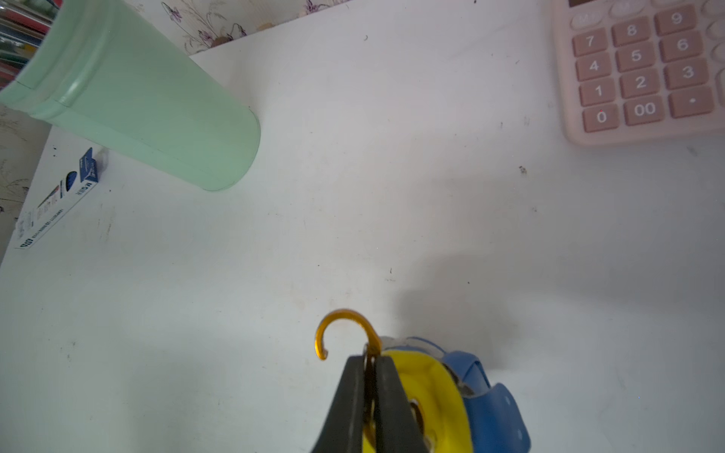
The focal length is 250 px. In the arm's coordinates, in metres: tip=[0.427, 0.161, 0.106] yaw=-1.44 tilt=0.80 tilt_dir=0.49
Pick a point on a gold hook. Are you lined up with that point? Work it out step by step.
Gold hook: at (376, 350)
Where the gripper would land if lowered straight down: (412, 337)
Error right in the image ≈ 0.007 m (measured in the arm's xy plane; from this camera angle, the point appears left of the landing spot)
Error up in the image ≈ 0.008 m (measured in the arm's xy plane; from this camera angle, the point appears below the landing spot)
Image right, in the arm's axes = (cos(yaw), sin(yaw)) = (cos(-1.44), sin(-1.44)) = (0.130, -0.991)
Image up, in the arm's axes = (-sin(yaw), cos(yaw)) = (0.991, 0.130)
Move = error right · image right + error up · image up = 0.007 · (0.130, -0.991) + 0.008 · (0.991, 0.130) = (0.009, -0.006) m
New position = tip + move = (0.427, 0.161) + (0.009, -0.006) = (0.436, 0.155) m
Distance to move = √(0.009² + (-0.006)²) = 0.011 m
Lined up (within 0.02 m)? 0.011 < 0.02, so yes
